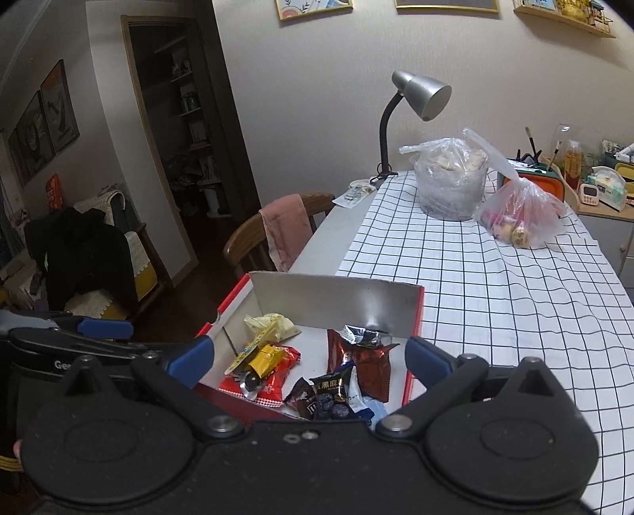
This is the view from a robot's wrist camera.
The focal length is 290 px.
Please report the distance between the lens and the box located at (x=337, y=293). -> It's about 43.9 cm away.
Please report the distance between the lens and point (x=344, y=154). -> It's about 111.1 cm away.
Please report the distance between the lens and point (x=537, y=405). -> It's about 5.1 cm away.
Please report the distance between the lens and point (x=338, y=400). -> It's about 29.8 cm away.
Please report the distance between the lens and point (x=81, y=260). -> It's about 124.5 cm away.
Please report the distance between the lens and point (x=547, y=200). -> It's about 48.4 cm away.
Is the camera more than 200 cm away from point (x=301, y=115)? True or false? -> False.
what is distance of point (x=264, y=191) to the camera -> Looks like 134.9 cm.
